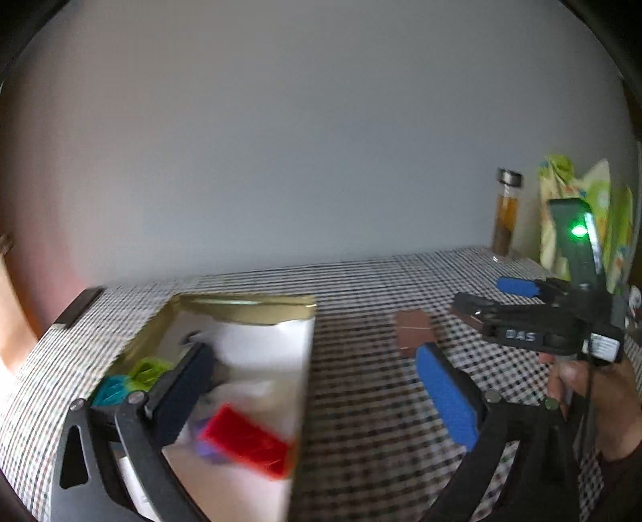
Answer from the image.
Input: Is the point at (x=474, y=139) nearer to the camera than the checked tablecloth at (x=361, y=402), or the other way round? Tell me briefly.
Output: The checked tablecloth at (x=361, y=402) is nearer.
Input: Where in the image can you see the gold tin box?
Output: (x=249, y=307)
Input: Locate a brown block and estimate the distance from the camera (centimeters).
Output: (x=413, y=333), 25.2 centimeters
